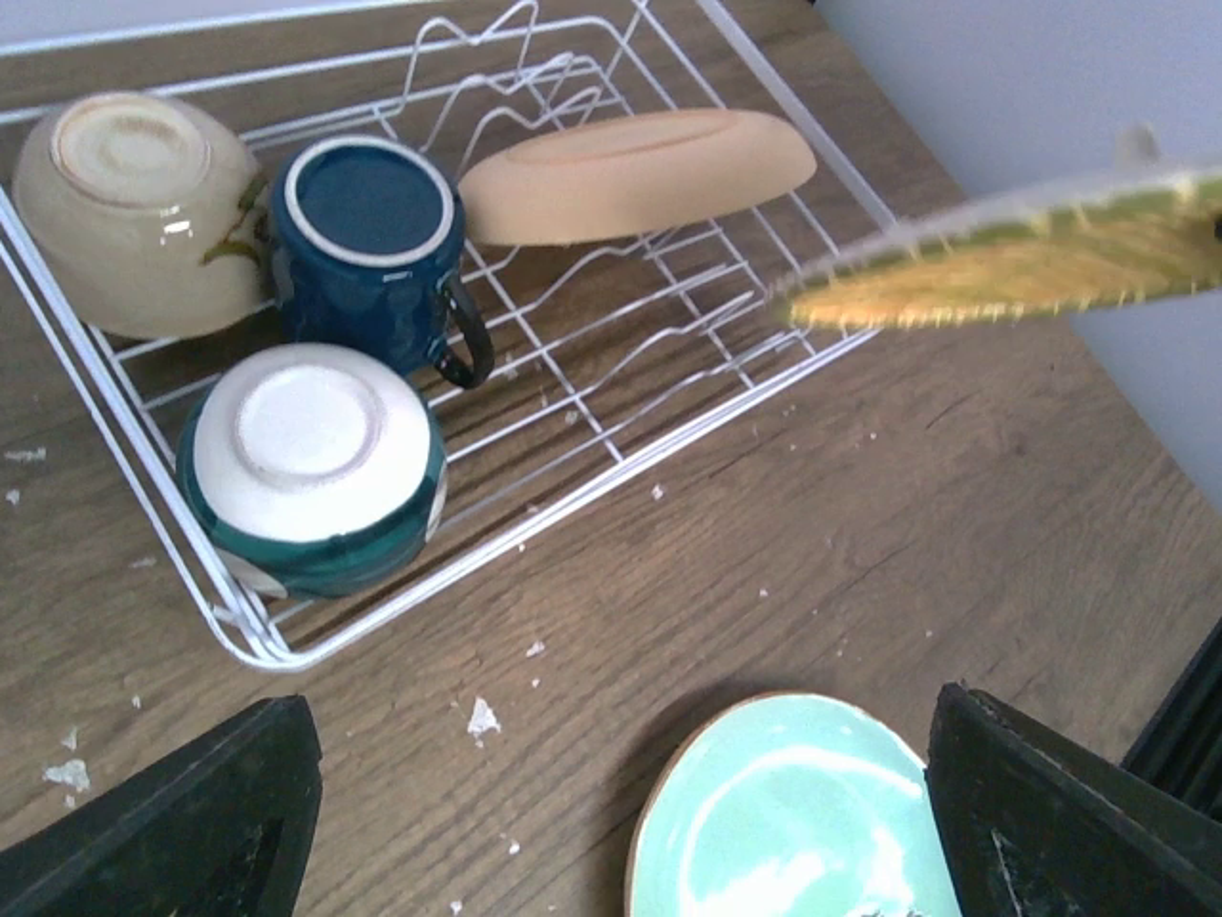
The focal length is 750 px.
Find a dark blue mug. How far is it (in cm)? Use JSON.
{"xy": [367, 218], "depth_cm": 32.0}
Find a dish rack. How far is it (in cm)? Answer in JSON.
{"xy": [634, 342], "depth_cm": 47.7}
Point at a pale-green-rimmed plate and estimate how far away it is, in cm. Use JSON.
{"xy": [791, 810], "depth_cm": 38.1}
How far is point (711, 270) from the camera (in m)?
0.527
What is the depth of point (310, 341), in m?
0.355
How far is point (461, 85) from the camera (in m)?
0.505
